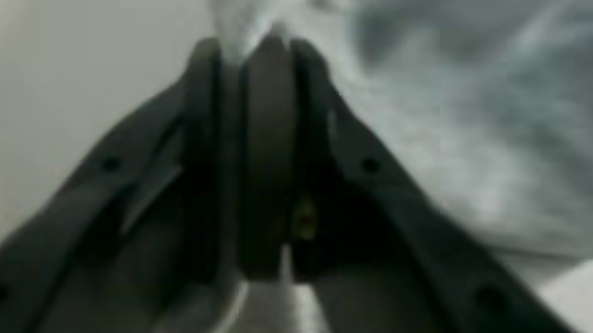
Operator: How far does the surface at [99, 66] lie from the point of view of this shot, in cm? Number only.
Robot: 17.6
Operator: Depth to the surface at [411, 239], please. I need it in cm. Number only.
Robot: 7.3
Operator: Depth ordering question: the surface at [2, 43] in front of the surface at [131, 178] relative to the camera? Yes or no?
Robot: No.
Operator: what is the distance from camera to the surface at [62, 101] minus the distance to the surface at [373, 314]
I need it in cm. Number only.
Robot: 9.5
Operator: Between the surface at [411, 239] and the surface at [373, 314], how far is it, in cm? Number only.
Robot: 1.6
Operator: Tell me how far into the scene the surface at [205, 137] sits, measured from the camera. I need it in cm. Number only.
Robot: 9.2
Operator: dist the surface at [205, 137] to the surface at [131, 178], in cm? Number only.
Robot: 1.5
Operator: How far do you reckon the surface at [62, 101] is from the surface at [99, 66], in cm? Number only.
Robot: 1.7
